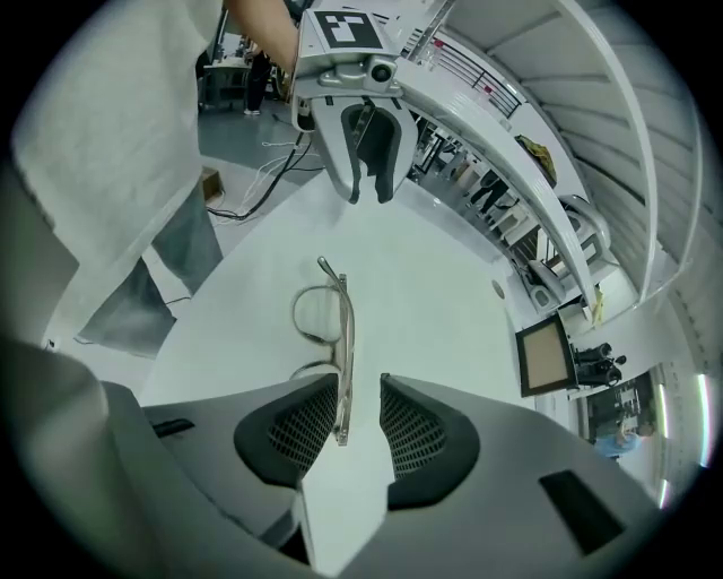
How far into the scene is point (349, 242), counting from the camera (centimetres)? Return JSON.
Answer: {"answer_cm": 22.9}
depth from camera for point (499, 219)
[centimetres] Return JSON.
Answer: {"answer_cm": 260.3}
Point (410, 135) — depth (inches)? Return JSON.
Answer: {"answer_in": 5.2}
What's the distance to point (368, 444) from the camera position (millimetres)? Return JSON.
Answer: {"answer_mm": 116}
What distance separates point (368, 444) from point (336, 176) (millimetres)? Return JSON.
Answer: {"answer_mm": 225}
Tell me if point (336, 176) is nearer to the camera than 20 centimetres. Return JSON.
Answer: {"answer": true}
